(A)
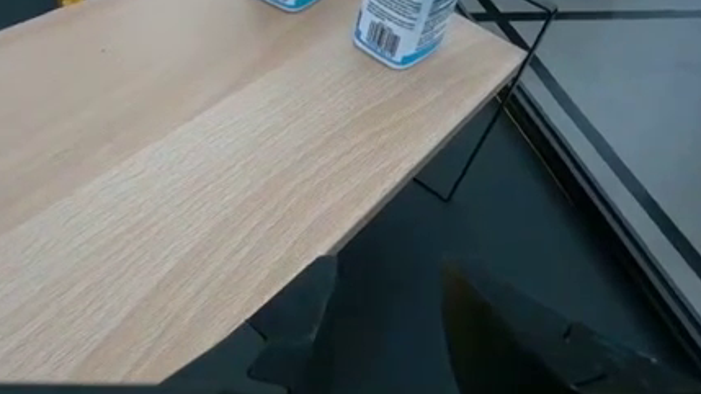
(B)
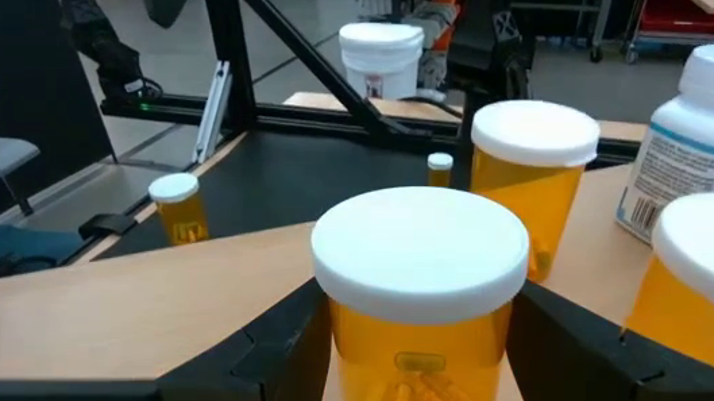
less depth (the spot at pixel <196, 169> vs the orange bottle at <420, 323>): the orange bottle at <420, 323>
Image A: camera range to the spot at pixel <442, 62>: 12.1 inches
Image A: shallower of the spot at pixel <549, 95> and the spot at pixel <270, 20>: the spot at pixel <270, 20>
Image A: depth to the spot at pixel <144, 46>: 10.6 inches
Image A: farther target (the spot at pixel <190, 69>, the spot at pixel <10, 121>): the spot at pixel <190, 69>
